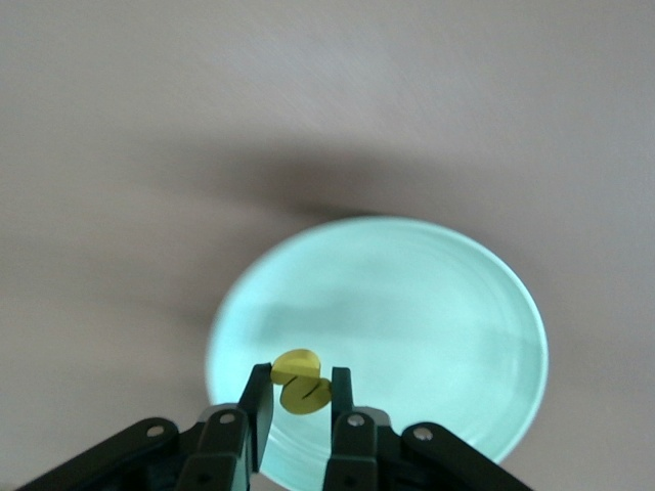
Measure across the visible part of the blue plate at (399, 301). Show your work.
True span ≈ 18.8 cm
Opposite edges: (229, 294), (547, 359)
Span in the image = sqrt((547 - 229)^2 + (359 - 294)^2) = 325 px
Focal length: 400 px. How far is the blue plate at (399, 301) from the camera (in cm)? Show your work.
Distance = focal length * true span / span in the image = 400 * 18.8 / 325 = 23.1 cm
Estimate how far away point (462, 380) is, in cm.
25.7
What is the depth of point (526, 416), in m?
0.24
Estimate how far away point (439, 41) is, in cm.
20.7
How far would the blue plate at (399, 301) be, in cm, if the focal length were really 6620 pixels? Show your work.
Distance = focal length * true span / span in the image = 6620 * 18.8 / 325 = 382.9 cm
